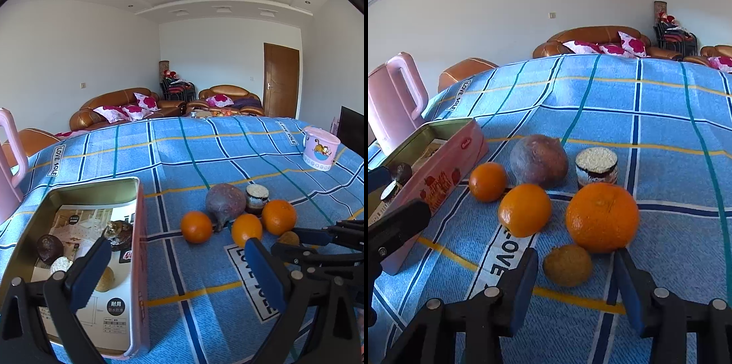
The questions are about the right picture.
Q: Would a 2 centimetres slot accommodate the purple fruit at pixel (539, 160) widthwise?
A: No
Q: Between the pink tin at pixel (446, 167) and the purple fruit at pixel (539, 160), which is at greater depth?
A: Probably the pink tin.
Q: Tell me the distance from the viewpoint to the blue checked cloth at pixel (672, 131). (in cm)
A: The camera is 21.1 centimetres from the blue checked cloth at pixel (672, 131).
